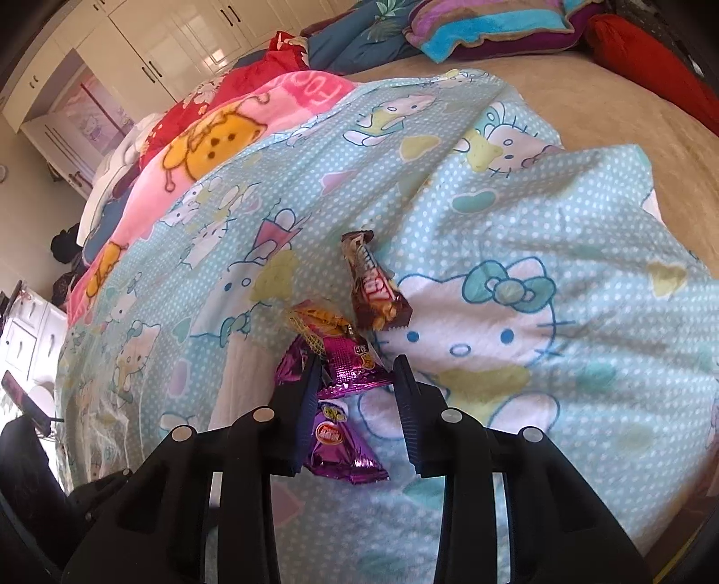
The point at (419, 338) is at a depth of 0.135 meters.
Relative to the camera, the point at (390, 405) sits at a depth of 0.121 meters.
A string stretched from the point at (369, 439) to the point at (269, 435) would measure 0.062 meters.
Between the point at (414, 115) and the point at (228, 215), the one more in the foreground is the point at (414, 115).
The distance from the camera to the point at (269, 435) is 0.070 meters.
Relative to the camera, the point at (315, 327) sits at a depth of 0.126 meters.
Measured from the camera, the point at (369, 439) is 0.116 meters away.
